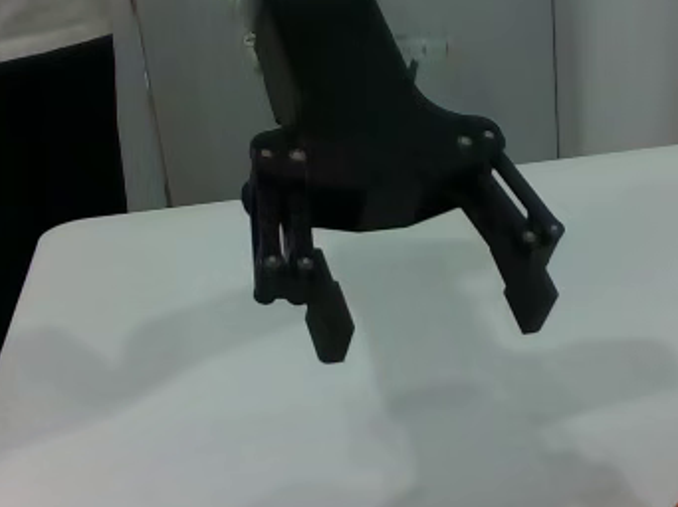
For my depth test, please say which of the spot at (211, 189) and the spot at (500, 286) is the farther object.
The spot at (211, 189).
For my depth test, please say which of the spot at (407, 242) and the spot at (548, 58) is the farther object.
The spot at (548, 58).
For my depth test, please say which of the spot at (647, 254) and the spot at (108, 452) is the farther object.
The spot at (647, 254).
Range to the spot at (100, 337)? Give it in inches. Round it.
About 24 inches.
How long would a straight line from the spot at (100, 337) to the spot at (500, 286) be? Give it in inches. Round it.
About 8 inches.
